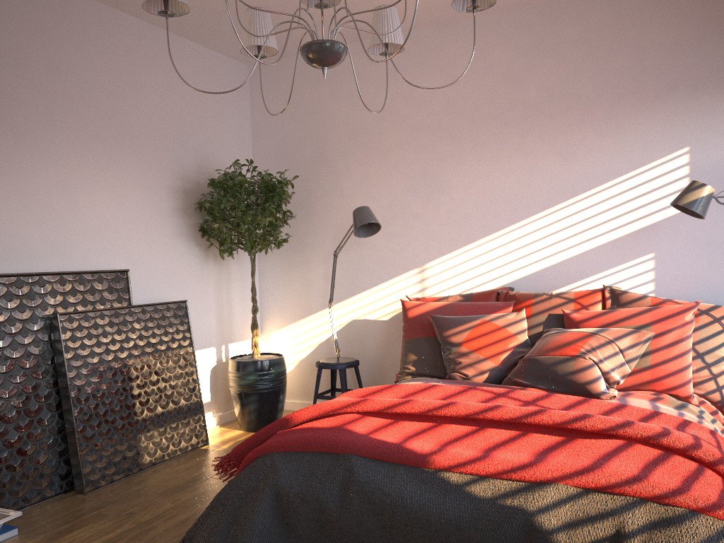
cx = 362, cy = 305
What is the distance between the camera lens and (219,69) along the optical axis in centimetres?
493

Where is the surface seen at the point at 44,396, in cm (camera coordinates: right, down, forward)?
(-175, 50, 344)

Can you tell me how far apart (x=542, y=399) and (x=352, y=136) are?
2891mm

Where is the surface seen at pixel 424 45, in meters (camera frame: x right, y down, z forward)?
(0.45, -1.89, 4.55)

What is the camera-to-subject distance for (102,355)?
3.70 meters

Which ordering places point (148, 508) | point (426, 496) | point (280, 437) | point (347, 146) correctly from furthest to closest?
point (347, 146), point (148, 508), point (280, 437), point (426, 496)

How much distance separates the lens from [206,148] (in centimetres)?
480

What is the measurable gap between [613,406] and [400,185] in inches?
103

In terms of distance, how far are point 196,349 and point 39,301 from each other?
1399 mm

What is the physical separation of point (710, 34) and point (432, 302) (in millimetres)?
2313

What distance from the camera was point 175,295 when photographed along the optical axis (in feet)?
14.8

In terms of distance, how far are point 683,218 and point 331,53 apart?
274 centimetres

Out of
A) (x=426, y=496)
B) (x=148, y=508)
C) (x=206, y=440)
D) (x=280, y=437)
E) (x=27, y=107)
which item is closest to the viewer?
(x=426, y=496)

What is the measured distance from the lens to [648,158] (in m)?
3.95

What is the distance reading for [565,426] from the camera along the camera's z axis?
2352 mm

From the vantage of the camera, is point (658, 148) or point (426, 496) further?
point (658, 148)

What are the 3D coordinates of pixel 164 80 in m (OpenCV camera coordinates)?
(-1.39, -1.58, 4.40)

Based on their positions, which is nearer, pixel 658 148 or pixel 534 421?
pixel 534 421

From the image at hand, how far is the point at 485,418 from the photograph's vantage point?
2491 mm

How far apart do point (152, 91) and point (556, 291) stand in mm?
3086

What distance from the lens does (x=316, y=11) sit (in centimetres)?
418

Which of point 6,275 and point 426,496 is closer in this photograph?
point 426,496

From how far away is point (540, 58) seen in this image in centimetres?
419
